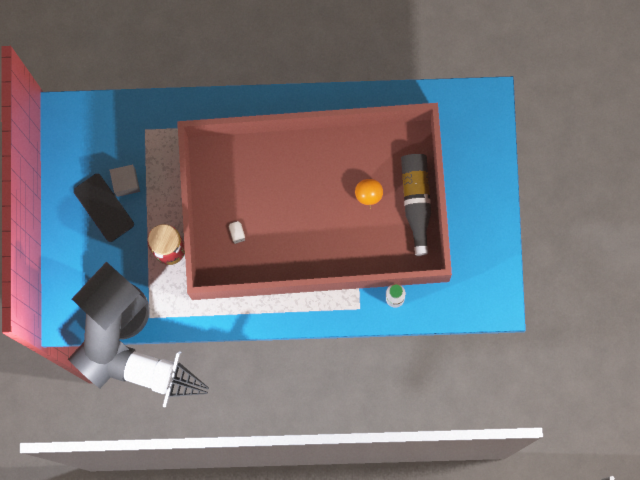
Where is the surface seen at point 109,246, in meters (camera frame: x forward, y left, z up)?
(4.318, 0.493, -0.015)

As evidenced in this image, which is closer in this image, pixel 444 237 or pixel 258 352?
pixel 444 237

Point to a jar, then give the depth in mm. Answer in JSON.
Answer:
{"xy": [166, 244], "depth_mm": 4162}

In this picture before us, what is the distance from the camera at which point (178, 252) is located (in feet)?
13.82

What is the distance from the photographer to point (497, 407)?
16.847 ft

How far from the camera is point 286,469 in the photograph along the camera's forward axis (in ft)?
16.80

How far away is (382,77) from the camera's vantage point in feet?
17.37

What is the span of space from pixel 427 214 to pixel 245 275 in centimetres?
44.6

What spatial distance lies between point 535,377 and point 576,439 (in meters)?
0.20

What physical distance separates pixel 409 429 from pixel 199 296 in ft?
3.64

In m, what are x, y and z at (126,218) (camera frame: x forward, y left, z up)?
(4.320, 0.453, 0.050)

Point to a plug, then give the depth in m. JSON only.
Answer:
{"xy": [236, 232], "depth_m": 4.305}

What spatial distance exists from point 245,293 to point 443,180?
0.52 meters

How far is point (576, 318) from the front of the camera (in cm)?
517.0

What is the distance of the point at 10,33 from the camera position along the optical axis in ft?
17.52

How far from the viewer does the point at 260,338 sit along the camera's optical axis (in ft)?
14.03

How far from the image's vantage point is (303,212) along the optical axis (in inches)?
169.99

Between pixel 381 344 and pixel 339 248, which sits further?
pixel 381 344
